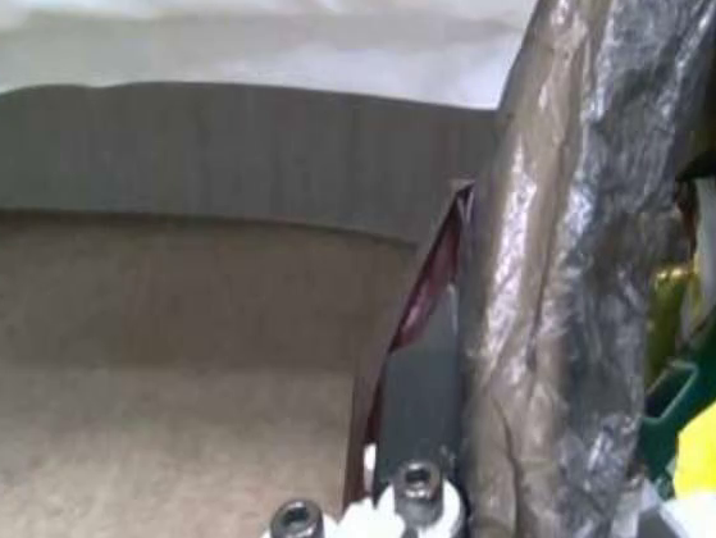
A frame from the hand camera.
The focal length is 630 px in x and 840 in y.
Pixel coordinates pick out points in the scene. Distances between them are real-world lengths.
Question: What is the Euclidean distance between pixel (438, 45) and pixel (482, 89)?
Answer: roughly 3.0 centimeters

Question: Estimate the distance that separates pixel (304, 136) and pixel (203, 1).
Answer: roughly 27.3 centimeters

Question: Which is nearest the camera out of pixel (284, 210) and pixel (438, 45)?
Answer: pixel (438, 45)

